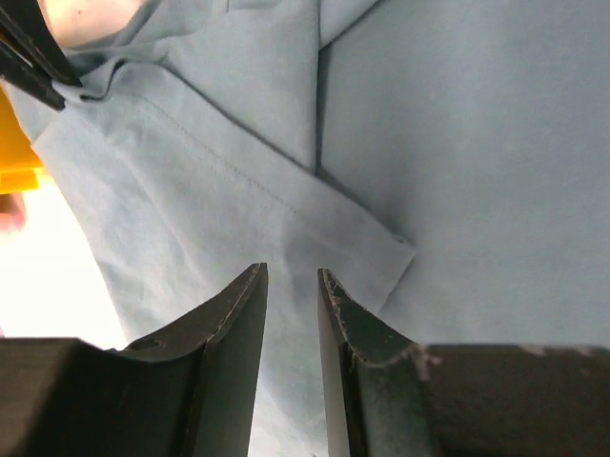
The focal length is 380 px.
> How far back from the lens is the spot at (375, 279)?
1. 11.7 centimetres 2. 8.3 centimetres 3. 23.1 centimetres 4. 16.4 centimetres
4.
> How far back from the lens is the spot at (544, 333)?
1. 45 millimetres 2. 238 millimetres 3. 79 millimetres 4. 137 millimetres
4.
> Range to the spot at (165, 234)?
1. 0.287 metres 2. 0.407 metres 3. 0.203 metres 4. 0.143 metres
3.
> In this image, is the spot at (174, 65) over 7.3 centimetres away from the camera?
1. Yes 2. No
1.
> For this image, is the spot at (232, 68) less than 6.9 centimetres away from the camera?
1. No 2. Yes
1.
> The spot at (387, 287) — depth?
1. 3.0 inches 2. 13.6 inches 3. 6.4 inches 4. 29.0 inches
3.
